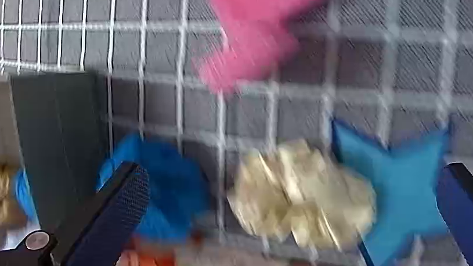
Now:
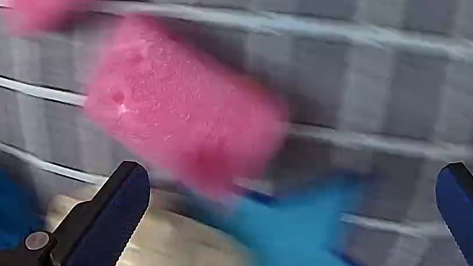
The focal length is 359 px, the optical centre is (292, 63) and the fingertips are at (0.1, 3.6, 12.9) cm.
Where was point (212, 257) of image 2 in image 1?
[353, 190]
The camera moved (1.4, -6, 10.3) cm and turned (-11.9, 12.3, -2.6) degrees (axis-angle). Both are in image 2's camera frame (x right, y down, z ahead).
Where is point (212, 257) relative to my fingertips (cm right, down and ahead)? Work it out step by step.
Same point in image 1: (353, 190)
Lens distortion: too large to triangulate
Depth by eye ≈ 15.2 cm
Right of the camera ≈ -3.9 cm
Down from the camera ≈ 9.4 cm
From the fingertips = (right, down, depth) − fingertips = (-3.9, 9.4, 15.2) − (0.1, 3.6, 12.9) = (-4.0, 5.8, 2.3) cm
Between the fingers? no
